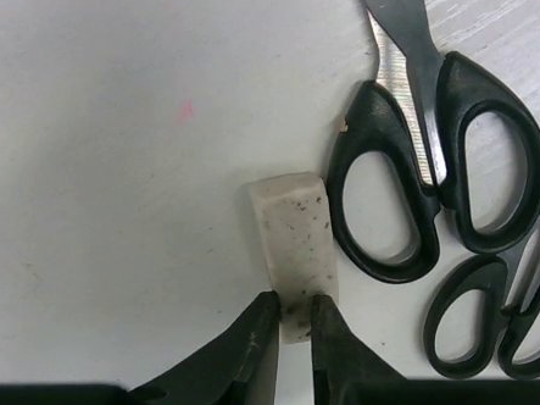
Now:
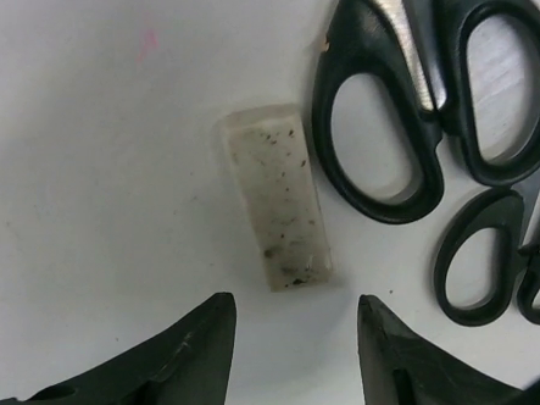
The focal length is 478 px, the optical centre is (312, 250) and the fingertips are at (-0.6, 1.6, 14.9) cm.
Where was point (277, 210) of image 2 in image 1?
[300, 268]
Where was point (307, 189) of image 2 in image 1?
[328, 248]
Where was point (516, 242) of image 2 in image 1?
[499, 302]
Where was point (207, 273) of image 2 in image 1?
[214, 320]
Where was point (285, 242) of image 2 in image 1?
[305, 297]
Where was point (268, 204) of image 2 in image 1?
[293, 263]
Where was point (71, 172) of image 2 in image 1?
[98, 221]
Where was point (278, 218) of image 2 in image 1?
[301, 276]
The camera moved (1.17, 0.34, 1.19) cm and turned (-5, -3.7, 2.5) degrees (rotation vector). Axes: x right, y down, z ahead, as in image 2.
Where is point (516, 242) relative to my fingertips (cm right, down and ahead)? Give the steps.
In image 1: (499, 302)
Lens distortion: small
With the camera's turn undone = (499, 302) rotated by (5, 3.7, -2.5) degrees = (536, 252)
Parallax in x = 536 - 516 = 20 px
Pixels from centre = 536 - 312 = 224 px
Depth = (focal length × move right - pixels from centre × move ahead) / parallax = (478 × 1.17 - 224 × 1.19) / 20 = (559.26 - 266.56) / 20 = 292.7 / 20 = 14.6 cm
Right of the camera = (x - centre x) × depth / focal length = (516 - 312) × 14.6 / 478 = 6.2 cm
Down from the camera = (y - centre y) × depth / focal length = (242 - 250) × 14.6 / 478 = -0.2 cm
From the fingertips = (right, down, depth) - fingertips = (6.2, -0.2, 14.6) - (-0.6, 1.6, 14.9) = (6.8, -1.8, -0.3) cm
Between the fingers? no
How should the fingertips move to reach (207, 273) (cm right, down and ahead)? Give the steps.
In image 1: (214, 320)
Lens distortion: small
With the camera's turn undone = (214, 320) rotated by (5, 3.7, -2.5) degrees = (249, 281)
Parallax in x = 249 - 207 = 42 px
Pixels from centre = 249 - 312 = -63 px
Depth = (focal length × move right - pixels from centre × move ahead) / parallax = (478 × 1.17 - (-63) × 1.19) / 42 = (559.26 - (-74.97)) / 42 = 634.23 / 42 = 15.1 cm
Right of the camera = (x - centre x) × depth / focal length = (207 - 312) × 15.1 / 478 = -3.3 cm
Down from the camera = (y - centre y) × depth / focal length = (273 - 250) × 15.1 / 478 = 0.7 cm
From the fingertips = (right, down, depth) - fingertips = (-3.3, 0.7, 15.1) - (-0.6, 1.6, 14.9) = (-2.7, -0.9, 0.2) cm
Between the fingers? maybe
